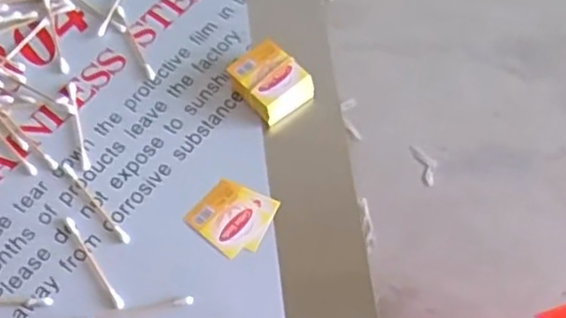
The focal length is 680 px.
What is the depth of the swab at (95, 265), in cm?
43.2
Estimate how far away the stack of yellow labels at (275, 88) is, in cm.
47.3
